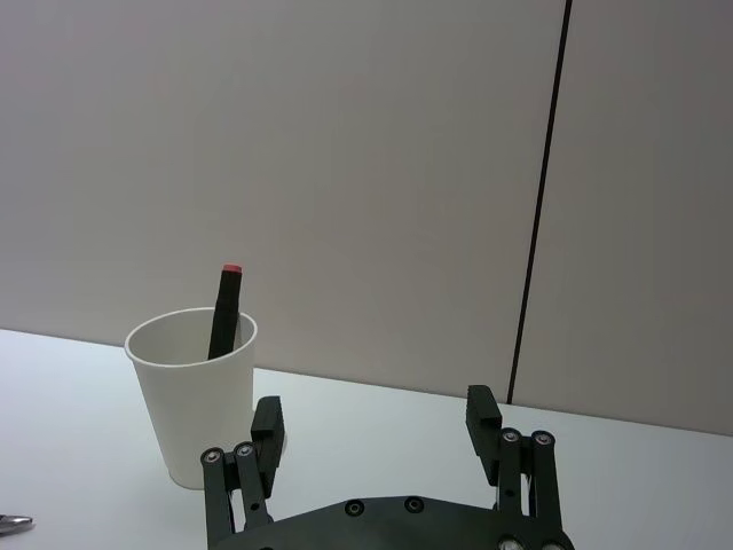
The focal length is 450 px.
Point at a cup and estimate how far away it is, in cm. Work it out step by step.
Position in the image: (195, 401)
Edges: (149, 413), (252, 377)
Size in pixels = sqrt((252 - 149)**2 + (413 - 377)**2) = 109 px
Real size ~ 7.4 cm
Depth = focal length * real size / size in pixels = 450 * 7.4 / 109 = 30.6 cm
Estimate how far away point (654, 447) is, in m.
0.365
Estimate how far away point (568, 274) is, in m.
0.390
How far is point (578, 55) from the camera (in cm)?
32.8
